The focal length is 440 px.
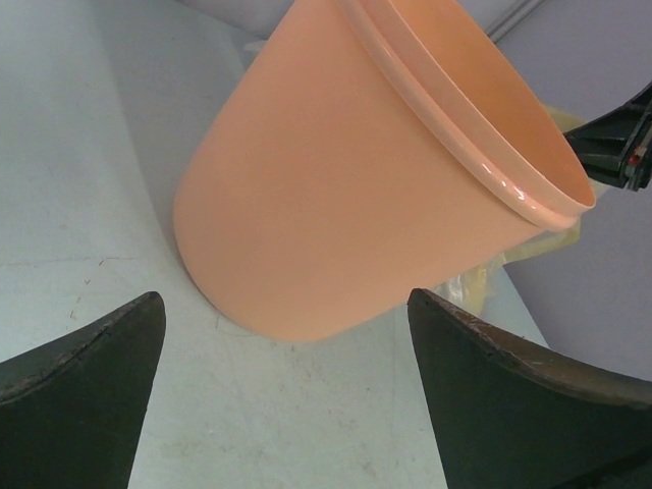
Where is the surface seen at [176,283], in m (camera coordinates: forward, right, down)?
(0.338, -0.119, 0.031)

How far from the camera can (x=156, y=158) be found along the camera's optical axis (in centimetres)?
39.1

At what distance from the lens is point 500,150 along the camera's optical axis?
209 millimetres

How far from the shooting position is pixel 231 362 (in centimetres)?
33.6

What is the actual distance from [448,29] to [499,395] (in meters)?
0.357

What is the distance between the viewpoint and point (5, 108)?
31.1cm

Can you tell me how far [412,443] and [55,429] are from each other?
41.0 centimetres

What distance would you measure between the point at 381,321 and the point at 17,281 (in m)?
0.356

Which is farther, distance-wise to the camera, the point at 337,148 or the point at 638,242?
the point at 638,242

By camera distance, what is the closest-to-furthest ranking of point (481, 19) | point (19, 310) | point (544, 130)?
point (19, 310)
point (544, 130)
point (481, 19)

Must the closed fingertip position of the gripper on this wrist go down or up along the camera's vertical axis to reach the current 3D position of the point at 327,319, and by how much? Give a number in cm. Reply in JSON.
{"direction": "down", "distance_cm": 3.8}

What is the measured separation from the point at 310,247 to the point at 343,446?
197mm

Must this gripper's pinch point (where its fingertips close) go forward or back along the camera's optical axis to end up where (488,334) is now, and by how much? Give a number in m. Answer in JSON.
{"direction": "back", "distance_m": 0.045}

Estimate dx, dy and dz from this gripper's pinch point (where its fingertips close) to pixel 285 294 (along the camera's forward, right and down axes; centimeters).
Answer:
(15.7, -1.4, 1.7)

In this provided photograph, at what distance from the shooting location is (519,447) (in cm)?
8.0

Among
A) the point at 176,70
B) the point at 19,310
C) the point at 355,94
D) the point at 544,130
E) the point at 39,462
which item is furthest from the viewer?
the point at 176,70

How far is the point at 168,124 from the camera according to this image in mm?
425

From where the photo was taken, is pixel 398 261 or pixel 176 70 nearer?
pixel 398 261

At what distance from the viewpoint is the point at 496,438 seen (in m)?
0.089

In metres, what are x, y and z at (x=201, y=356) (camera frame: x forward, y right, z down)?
(0.321, -0.094, 0.084)

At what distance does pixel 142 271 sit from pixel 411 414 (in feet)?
0.987

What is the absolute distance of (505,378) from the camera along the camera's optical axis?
0.085 m

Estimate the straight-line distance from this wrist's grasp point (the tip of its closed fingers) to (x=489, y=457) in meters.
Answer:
0.078

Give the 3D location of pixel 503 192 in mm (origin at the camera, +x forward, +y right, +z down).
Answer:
(218, 85, -25)

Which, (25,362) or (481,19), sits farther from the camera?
(481,19)

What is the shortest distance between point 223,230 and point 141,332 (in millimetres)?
184

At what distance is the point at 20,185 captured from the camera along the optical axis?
290 millimetres
